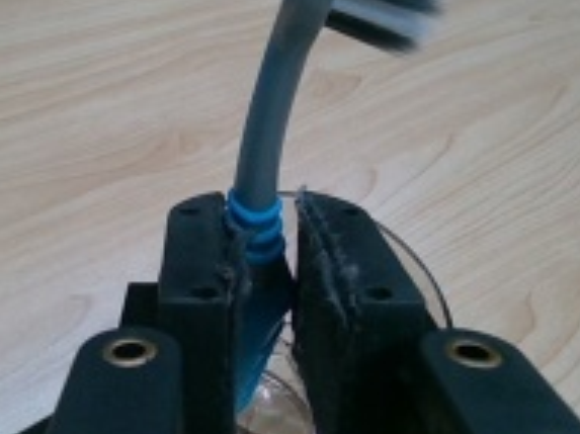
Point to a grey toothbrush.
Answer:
(280, 107)

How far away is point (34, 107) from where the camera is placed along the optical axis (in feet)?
1.053

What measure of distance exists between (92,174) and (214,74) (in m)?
0.105

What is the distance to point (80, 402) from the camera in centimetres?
6.2

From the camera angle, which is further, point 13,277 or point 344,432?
point 13,277

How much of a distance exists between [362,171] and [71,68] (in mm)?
166

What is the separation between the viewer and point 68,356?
246mm

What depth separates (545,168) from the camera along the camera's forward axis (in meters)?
0.395

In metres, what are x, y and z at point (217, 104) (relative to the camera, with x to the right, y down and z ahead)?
(-0.041, -0.061, 0.357)

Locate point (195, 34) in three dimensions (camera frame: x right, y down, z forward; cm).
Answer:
(-5.7, -11.0, 39.2)

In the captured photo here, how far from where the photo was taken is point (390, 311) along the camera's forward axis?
0.258 feet

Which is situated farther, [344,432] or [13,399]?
[13,399]

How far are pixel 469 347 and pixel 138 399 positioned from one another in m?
0.037

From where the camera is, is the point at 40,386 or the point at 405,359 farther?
the point at 40,386

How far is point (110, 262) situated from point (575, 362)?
210 millimetres

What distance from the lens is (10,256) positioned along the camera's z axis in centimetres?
26.6

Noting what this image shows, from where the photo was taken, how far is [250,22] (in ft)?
1.354

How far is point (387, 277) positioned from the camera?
0.279ft
